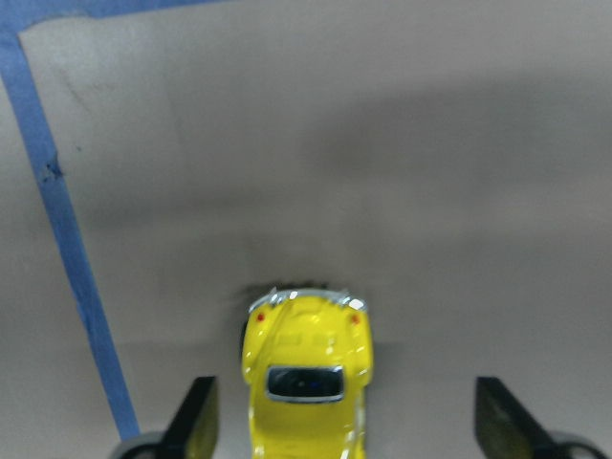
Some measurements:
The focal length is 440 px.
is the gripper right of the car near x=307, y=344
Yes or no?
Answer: yes
